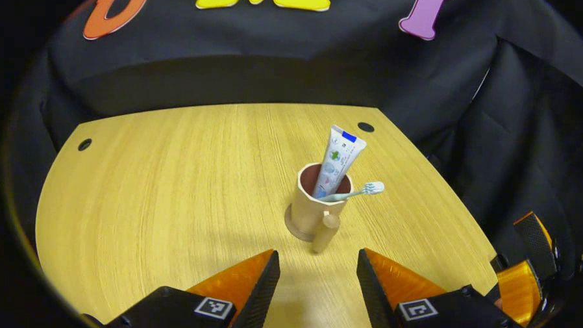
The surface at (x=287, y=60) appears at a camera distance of 38.0 centimeters.
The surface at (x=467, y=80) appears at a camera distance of 42.1 centimeters.
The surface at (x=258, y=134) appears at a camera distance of 38.6 centimeters.
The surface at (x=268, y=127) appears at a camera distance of 40.8 centimeters.
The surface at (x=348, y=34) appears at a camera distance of 34.2 centimeters.
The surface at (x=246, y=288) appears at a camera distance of 8.5 centimeters.
